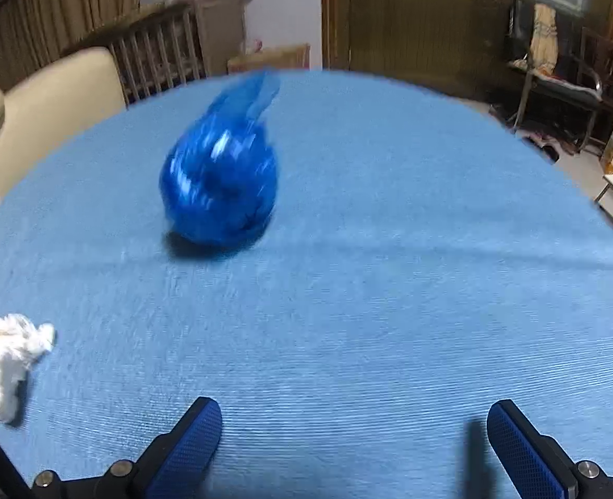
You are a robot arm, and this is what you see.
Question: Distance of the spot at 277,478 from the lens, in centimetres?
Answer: 10.0 cm

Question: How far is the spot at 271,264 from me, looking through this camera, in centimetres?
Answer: 18.1 cm

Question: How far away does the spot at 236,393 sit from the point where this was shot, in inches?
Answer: 5.1 in

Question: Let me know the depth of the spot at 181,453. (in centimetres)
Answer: 7.7 cm

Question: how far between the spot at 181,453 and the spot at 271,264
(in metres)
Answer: 0.117 m

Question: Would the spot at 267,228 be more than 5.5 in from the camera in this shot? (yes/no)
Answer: yes

